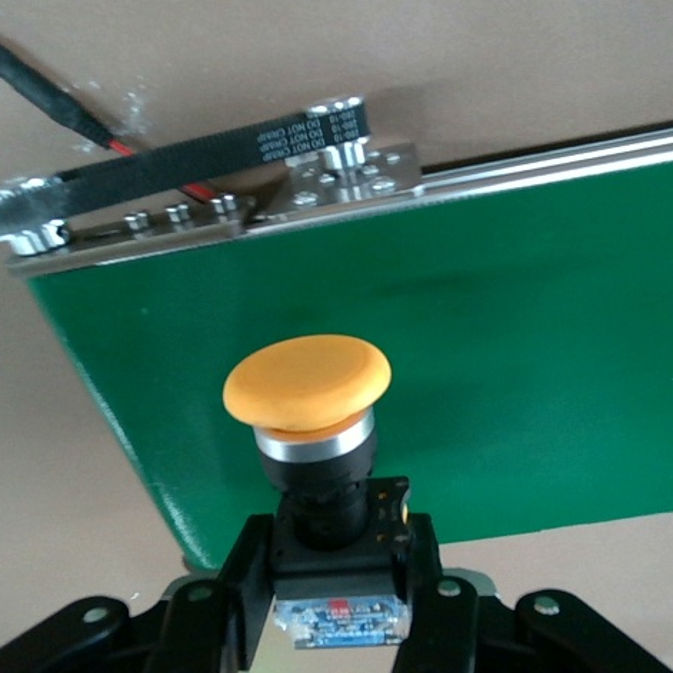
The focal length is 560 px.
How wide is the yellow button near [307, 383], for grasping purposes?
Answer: about 3.9 cm
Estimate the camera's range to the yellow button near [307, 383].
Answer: about 12.3 cm
